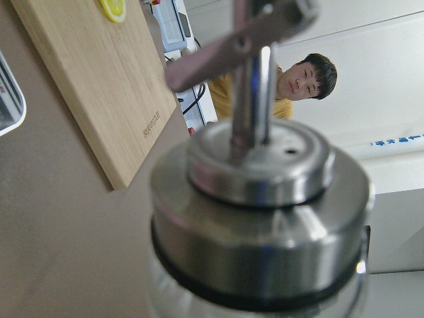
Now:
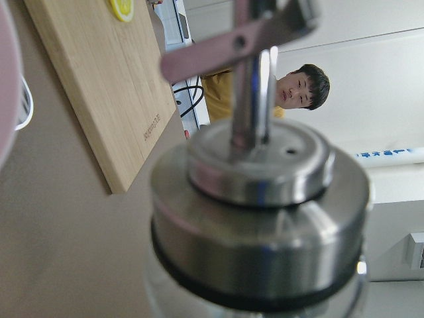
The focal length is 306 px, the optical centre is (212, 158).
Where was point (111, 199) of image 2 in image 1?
[112, 195]
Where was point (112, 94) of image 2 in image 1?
[108, 93]
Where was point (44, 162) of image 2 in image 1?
[42, 161]
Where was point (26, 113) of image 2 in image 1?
[20, 113]
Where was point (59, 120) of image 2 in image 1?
[56, 120]
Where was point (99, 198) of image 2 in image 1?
[100, 194]
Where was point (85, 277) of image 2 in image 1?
[90, 271]
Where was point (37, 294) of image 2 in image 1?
[41, 286]
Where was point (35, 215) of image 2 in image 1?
[35, 212]
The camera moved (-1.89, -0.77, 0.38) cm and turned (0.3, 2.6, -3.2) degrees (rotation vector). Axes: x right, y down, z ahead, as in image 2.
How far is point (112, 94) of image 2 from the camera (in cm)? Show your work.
Match in image 1: (108, 93)
Lens distortion: small
Without the rotation = (108, 93) rotated by (-0.3, -2.6, 3.2) degrees = (96, 87)
Disparity in x = 96 - 112 = -16 px
Pixels from centre = 96 - 212 = -116 px
Depth = (focal length * move right - pixels from centre * move ahead) / disparity = (306 * (-1.89) - (-116) * 0.38) / (-16) = (-578.34 - (-44.08)) / (-16) = -534.26 / (-16) = 33.4 cm
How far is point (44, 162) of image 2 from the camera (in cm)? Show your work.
Match in image 1: (42, 161)
Lens distortion: small
Without the rotation = (42, 161) rotated by (-0.3, -2.6, 3.2) degrees = (23, 153)
Disparity in x = 23 - 44 = -21 px
Pixels from centre = 23 - 212 = -189 px
Depth = (focal length * move right - pixels from centre * move ahead) / disparity = (306 * (-1.89) - (-189) * 0.38) / (-21) = (-578.34 - (-71.82)) / (-21) = -506.52 / (-21) = 24.1 cm
